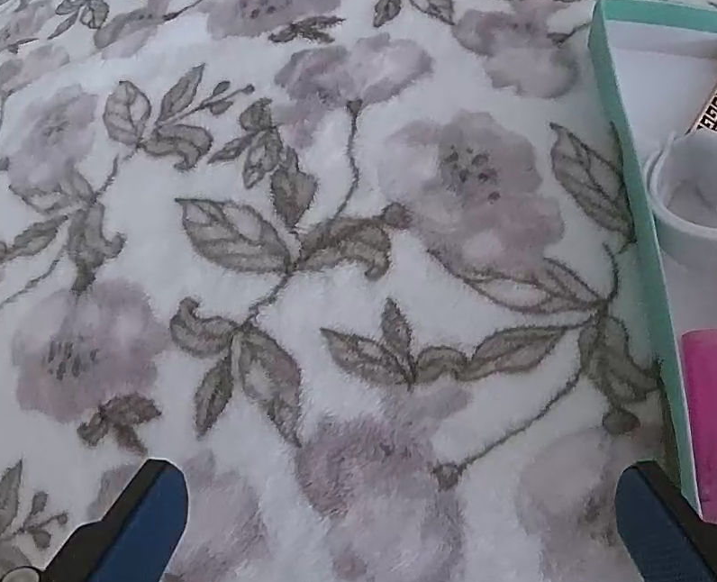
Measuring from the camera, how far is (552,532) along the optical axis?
0.156 metres

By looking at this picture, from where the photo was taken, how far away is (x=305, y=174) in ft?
0.718

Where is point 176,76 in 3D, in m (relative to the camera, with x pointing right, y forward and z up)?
(-0.092, 0.254, 0.108)

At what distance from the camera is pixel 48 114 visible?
0.854ft

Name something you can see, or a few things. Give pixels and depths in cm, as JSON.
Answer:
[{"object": "floral blanket", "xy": [221, 235], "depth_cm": 21.3}]

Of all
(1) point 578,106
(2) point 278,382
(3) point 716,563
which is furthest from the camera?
(1) point 578,106

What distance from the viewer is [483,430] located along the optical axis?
17.2cm

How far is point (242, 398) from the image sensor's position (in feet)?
0.612

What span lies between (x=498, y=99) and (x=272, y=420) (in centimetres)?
15.9

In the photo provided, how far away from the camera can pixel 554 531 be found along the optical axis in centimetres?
15.6

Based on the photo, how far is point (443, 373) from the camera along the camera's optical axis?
181mm

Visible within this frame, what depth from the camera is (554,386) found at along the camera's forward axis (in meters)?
0.174

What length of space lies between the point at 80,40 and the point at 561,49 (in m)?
0.274

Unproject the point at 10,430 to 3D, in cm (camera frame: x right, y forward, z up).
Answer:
(-14.7, 19.3, -5.6)

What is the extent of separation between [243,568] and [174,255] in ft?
0.397

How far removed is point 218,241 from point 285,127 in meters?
0.059

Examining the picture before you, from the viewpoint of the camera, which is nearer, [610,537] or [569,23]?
[610,537]

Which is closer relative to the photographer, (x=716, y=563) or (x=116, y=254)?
(x=716, y=563)
